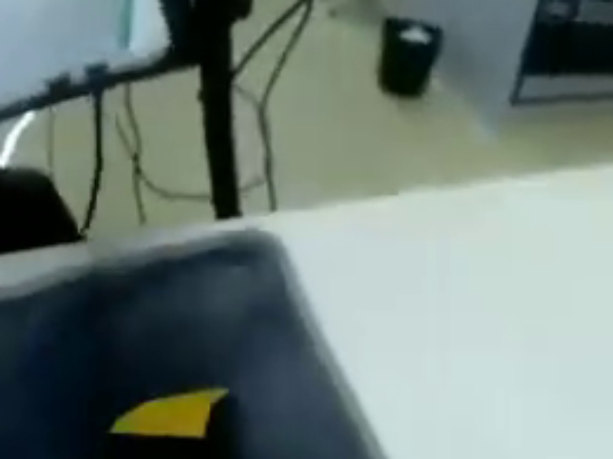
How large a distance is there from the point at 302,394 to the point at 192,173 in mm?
1484

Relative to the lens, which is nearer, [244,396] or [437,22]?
[244,396]

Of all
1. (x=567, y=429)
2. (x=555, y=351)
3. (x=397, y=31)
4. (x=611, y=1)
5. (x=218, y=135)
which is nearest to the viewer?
(x=567, y=429)

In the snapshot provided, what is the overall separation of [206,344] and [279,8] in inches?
110.18

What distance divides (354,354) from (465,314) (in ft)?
0.245

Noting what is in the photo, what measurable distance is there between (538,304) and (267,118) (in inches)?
68.62

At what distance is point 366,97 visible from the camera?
6.901 ft

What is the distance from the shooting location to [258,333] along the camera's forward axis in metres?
0.283

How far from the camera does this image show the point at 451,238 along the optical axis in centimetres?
34.4

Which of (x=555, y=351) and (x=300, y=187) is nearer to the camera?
(x=555, y=351)

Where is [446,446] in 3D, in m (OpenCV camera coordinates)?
(0.062, 0.110, 0.231)

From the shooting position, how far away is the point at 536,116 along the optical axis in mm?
1968

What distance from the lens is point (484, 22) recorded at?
1.851 m

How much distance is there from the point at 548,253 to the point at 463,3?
1.945 m

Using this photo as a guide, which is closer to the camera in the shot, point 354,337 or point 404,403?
point 404,403

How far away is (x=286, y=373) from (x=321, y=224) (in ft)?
0.406

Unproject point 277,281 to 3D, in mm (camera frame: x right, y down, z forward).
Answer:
(-19, 31, 310)

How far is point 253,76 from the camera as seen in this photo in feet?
7.232

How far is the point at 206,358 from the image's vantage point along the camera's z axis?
0.270m

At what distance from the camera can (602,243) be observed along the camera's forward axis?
337mm

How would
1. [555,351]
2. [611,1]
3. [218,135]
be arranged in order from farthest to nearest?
[611,1] > [218,135] > [555,351]

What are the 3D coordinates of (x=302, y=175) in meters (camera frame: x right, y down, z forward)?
(-0.014, -0.179, 1.698)

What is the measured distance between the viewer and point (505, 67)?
181.8 cm
